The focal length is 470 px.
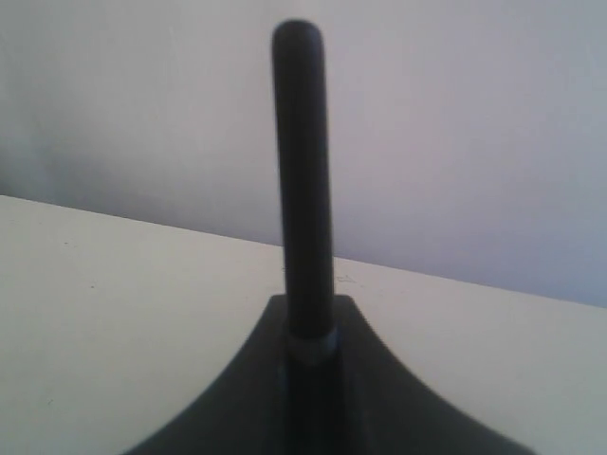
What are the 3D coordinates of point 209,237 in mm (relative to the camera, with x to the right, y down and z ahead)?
(-125, 40, 630)

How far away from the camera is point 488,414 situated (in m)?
0.358

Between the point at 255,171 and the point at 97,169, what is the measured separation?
1.087 feet

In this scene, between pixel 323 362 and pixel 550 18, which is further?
pixel 550 18

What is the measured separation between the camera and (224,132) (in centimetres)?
63.7

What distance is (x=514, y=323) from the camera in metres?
0.434

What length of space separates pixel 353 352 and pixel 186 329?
0.419m

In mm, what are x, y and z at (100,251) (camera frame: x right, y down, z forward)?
(-272, 59, 633)

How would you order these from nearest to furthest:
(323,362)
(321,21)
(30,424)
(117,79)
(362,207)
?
(323,362), (30,424), (321,21), (362,207), (117,79)

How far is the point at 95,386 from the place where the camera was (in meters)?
0.428

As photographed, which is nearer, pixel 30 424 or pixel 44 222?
pixel 30 424

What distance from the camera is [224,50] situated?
575 millimetres

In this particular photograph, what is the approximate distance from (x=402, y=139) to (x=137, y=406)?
37.5cm

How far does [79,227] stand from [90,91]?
209mm

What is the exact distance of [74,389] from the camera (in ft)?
1.408

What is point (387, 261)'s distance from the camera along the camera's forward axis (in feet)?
2.036

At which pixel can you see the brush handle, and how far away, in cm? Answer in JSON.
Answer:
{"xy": [302, 171], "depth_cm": 8.4}

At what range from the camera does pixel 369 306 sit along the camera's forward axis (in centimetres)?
47.6
